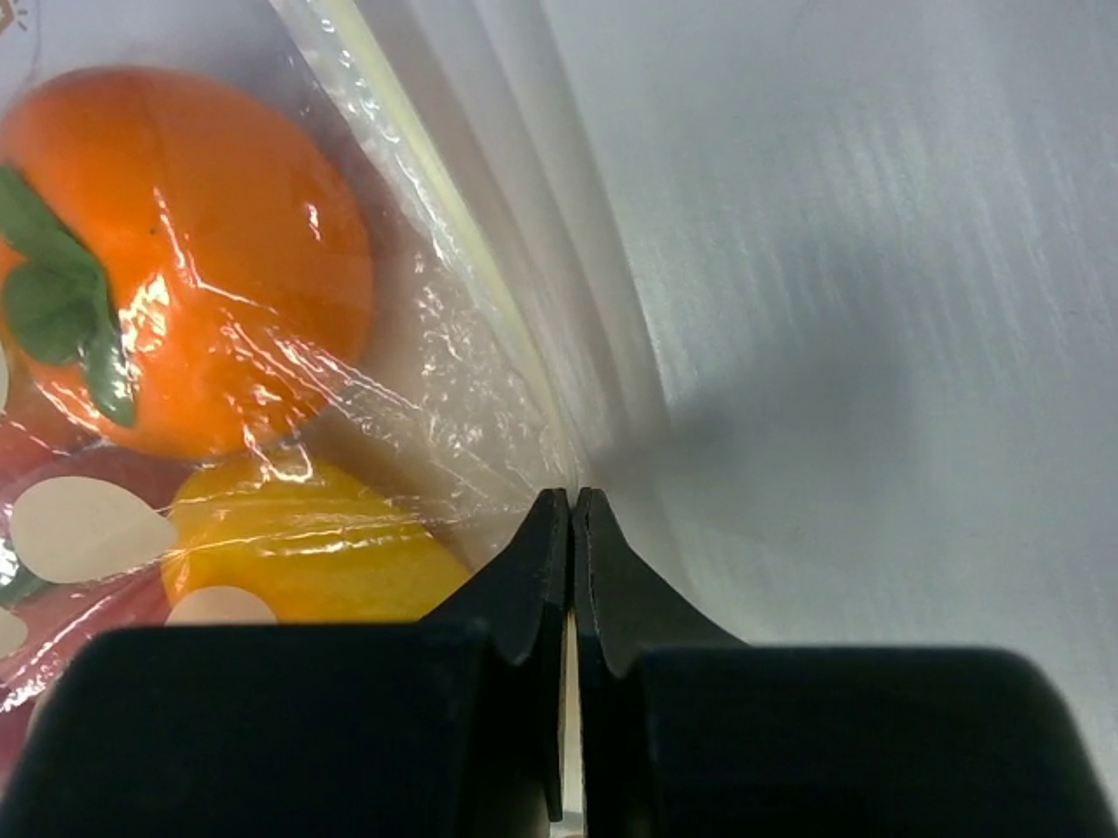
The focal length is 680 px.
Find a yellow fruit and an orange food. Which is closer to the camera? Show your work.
Yellow fruit: pixel (285, 528), depth: about 15.5 cm
Orange food: pixel (222, 227), depth: about 12.6 cm
Depths: 12.6 < 15.5
Closer: orange food
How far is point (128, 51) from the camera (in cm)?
15.5
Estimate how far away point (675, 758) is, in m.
0.031
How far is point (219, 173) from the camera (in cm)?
12.6
